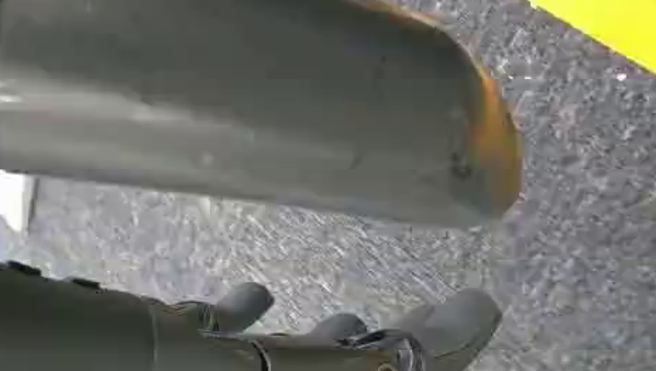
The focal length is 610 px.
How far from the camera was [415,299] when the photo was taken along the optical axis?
731 mm

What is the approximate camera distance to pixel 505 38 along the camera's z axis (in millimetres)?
618

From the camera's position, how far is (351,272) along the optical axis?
0.781 m

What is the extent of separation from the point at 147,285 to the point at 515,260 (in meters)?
0.663

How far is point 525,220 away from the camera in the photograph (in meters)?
0.634

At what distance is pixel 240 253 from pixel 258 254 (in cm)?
3.8

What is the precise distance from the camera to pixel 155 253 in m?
1.021

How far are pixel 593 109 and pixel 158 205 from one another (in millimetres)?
677

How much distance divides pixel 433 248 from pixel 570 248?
0.155 metres

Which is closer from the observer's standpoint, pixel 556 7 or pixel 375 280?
pixel 556 7

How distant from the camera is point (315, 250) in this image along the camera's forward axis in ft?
2.657

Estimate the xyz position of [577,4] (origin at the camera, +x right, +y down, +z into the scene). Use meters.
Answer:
(0.232, -0.167, 0.572)

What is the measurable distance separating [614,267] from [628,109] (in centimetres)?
15.2

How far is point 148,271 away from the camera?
1042mm

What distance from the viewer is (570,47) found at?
0.581 meters

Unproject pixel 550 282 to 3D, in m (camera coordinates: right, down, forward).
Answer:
(0.232, 0.102, 0.628)

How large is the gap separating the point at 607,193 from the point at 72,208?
944mm

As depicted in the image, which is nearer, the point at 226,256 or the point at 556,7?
the point at 556,7

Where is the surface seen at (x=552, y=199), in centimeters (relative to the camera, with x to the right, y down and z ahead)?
(22.6, 1.5, 61.3)

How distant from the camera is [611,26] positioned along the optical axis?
1.826 ft
